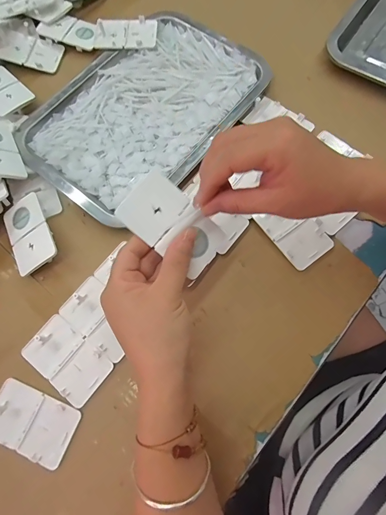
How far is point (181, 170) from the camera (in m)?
0.39
